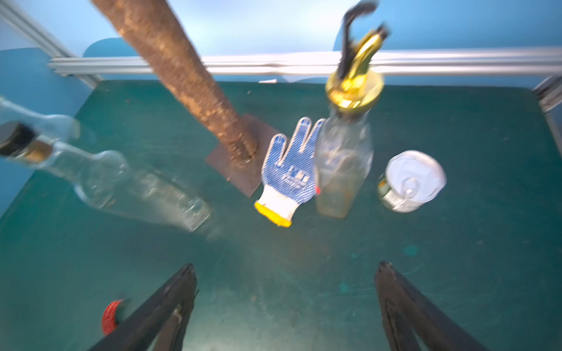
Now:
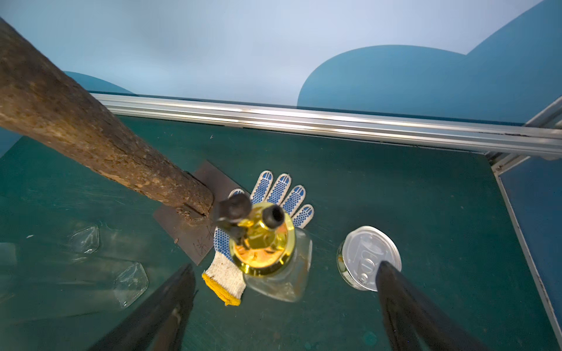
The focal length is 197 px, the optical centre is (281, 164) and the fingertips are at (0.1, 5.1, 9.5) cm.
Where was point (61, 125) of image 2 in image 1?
[164, 37]
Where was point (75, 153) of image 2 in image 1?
[168, 70]
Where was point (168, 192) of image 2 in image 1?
[227, 124]
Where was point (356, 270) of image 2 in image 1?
[401, 187]
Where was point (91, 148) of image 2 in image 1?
[180, 65]
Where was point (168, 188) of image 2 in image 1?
[227, 120]
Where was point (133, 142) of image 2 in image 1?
[204, 68]
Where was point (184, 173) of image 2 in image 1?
[236, 112]
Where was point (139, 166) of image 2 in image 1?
[210, 92]
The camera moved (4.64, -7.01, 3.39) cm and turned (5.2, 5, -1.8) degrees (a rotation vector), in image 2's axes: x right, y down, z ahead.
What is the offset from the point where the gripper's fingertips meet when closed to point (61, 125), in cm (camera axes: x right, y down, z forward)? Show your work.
Same point in image 1: (164, 37)
Lens distortion: small
Corrected for the turn = (164, 37) rotated by (-5.2, -5, 1.8) degrees = (151, 51)
Disparity in x = 151 − 61 = 90 px
Pixels from centre = 151 − 281 = -130 px
Depth = (focal length × move right − pixels from centre × move ahead) ÷ disparity = (197 × 4.64 − (-130) × 3.39) ÷ 90 = (914.08 − (-440.7)) ÷ 90 = 1354.78 ÷ 90 = 15.1 cm
Right of the camera ≈ -16.9 cm
Down from the camera ≈ -2.7 cm
From the fingertips = (right, down, depth) − fingertips = (-16.9, -2.7, 15.1) − (0.1, 5.1, 9.5) = (-17.0, -7.8, 5.6) cm
Between the fingers? no
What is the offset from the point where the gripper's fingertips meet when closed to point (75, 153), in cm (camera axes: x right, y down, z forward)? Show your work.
Same point in image 1: (168, 70)
Lens distortion: small
Corrected for the turn = (168, 70) rotated by (-5.2, -5, 1.8) degrees = (152, 83)
Disparity in x = 152 − 75 = 77 px
Pixels from centre = 152 − 281 = -129 px
Depth = (focal length × move right − pixels from centre × move ahead) ÷ disparity = (197 × 4.64 − (-129) × 3.39) ÷ 77 = (914.08 − (-437.31)) ÷ 77 = 1351.39 ÷ 77 = 17.6 cm
Right of the camera ≈ -18.5 cm
Down from the camera ≈ -0.8 cm
From the fingertips = (right, down, depth) − fingertips = (-18.5, -0.8, 17.6) − (0.1, 5.1, 9.5) = (-18.6, -5.9, 8.1) cm
Between the fingers? no
